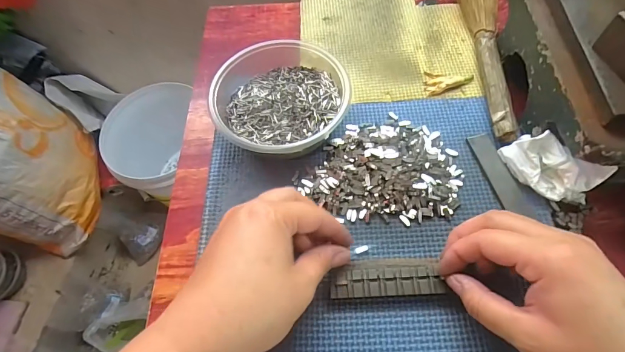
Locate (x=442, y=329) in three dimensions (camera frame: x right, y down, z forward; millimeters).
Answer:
(88, 104, 240)

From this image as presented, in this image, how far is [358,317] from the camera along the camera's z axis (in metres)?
0.246

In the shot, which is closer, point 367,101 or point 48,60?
point 367,101

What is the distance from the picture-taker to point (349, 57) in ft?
1.199

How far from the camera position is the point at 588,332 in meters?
0.172

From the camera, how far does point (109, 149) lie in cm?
82.9

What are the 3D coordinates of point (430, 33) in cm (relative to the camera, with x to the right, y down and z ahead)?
(12.5, -15.2, 37.6)

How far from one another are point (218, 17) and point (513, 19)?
315 millimetres

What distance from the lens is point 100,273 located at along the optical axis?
0.916 meters

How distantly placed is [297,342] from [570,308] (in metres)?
0.160

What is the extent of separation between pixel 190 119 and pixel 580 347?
0.336 m

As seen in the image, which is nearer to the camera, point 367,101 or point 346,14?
point 367,101

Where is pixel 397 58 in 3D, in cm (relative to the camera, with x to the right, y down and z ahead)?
(8.7, -11.9, 36.0)

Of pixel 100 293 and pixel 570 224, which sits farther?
pixel 100 293

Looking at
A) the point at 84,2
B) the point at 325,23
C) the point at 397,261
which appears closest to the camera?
the point at 397,261

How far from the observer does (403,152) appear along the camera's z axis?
291mm

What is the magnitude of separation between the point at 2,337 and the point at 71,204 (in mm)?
312

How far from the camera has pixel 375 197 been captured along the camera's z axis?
0.281 m

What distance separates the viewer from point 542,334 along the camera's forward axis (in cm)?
18.5

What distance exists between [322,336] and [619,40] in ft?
0.903

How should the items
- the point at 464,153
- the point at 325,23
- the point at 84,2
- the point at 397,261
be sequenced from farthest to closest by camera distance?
the point at 84,2 > the point at 325,23 > the point at 464,153 > the point at 397,261

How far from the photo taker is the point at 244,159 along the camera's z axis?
0.315 meters

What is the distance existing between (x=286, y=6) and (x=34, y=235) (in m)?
0.717
